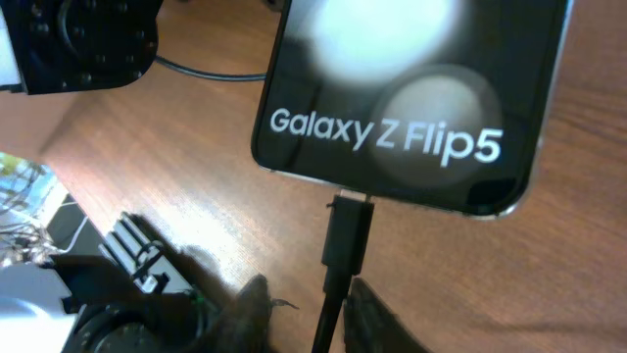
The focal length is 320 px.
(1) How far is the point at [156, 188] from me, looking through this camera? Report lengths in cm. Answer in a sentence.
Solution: The depth is 46.4 centimeters.
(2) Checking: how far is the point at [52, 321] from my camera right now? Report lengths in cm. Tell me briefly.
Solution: 20.0 centimeters from the camera.
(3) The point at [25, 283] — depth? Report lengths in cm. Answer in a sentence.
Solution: It's about 20.2 centimeters away.
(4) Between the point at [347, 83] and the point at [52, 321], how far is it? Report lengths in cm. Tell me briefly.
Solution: Around 24.0 centimeters, point to point.
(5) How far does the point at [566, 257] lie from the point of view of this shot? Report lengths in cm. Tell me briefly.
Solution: About 24.6 centimeters from the camera.
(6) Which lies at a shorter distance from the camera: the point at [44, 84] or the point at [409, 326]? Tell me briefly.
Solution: the point at [44, 84]
